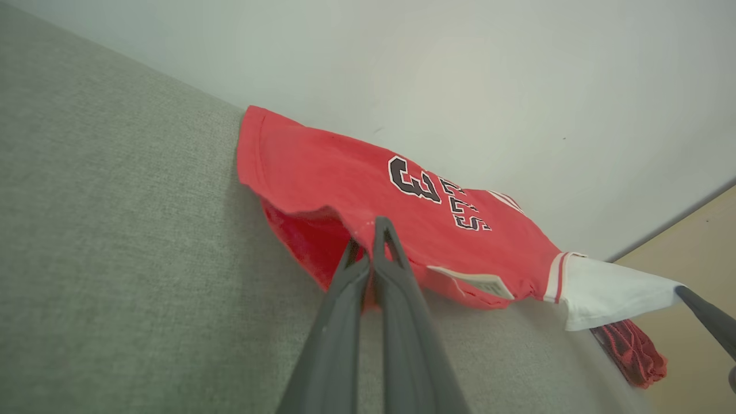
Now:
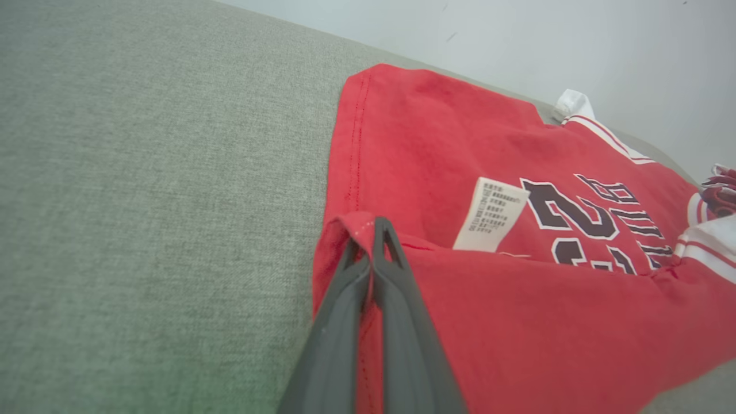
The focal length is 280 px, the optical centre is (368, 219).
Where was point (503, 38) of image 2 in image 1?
[414, 154]
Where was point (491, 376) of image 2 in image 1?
out of view
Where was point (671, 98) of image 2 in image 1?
[537, 218]
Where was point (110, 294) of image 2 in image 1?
out of view
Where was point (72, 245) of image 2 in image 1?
out of view
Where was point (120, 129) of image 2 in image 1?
out of view
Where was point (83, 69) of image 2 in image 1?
out of view
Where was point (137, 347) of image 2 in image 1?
out of view
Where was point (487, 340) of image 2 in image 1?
out of view
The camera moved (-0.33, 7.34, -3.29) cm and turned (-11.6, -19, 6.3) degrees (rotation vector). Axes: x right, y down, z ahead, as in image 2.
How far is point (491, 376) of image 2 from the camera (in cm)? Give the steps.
Same point in image 1: out of view, so can't triangulate
Estimated depth ≈ 11.4 cm
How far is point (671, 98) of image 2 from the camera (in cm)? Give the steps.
Same point in image 1: (537, 218)
Lens distortion: too large to triangulate
Estimated depth ≈ 59.4 cm
